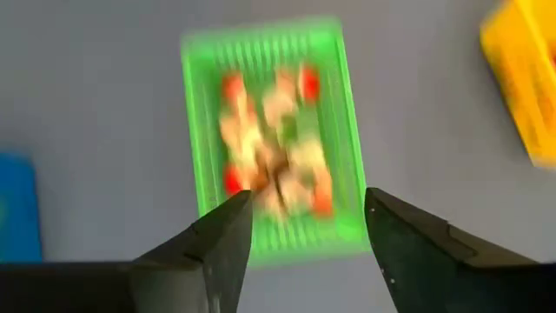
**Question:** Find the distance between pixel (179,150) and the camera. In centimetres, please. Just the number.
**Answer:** 24.6

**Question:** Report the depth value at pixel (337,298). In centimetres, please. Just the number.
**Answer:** 23.8

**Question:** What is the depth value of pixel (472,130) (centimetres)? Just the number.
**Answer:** 25.1

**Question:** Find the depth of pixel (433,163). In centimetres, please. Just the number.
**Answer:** 24.8

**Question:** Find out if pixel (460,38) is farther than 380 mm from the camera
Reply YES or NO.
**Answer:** NO

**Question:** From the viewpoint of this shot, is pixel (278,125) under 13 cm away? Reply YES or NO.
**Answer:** NO

